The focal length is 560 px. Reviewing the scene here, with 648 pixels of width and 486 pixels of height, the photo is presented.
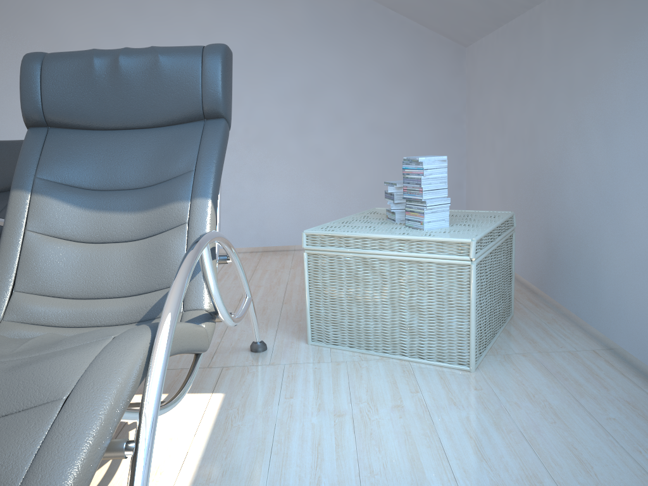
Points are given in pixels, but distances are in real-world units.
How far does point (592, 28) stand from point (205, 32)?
2.86m

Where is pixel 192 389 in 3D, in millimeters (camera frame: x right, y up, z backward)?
(-490, -544, -2084)

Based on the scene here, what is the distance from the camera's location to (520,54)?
123 inches

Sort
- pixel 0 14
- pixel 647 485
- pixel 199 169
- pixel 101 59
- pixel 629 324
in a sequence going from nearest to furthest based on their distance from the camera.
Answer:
pixel 647 485 → pixel 199 169 → pixel 101 59 → pixel 629 324 → pixel 0 14

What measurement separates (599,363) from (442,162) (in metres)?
0.98

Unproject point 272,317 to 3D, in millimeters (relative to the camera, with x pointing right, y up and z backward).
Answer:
(-264, -381, -2877)

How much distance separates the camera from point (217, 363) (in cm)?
231

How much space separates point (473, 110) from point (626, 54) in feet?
6.84

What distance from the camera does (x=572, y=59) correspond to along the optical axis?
2.49 m

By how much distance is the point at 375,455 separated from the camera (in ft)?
5.25

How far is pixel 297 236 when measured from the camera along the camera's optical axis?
452 cm

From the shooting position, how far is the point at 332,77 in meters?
4.29

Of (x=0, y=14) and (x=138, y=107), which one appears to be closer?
(x=138, y=107)

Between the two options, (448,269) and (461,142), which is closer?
(448,269)

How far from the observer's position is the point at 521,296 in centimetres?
303

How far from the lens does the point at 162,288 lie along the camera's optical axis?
1.70m

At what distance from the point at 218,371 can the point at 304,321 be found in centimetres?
65

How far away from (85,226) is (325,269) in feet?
3.18

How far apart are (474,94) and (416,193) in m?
2.13

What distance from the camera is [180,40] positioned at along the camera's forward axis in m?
4.23

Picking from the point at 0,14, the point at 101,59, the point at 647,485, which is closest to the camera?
the point at 647,485

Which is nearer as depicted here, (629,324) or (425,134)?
(629,324)

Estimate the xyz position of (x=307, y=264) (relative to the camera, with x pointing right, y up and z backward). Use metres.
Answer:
(-0.07, -0.09, -2.41)
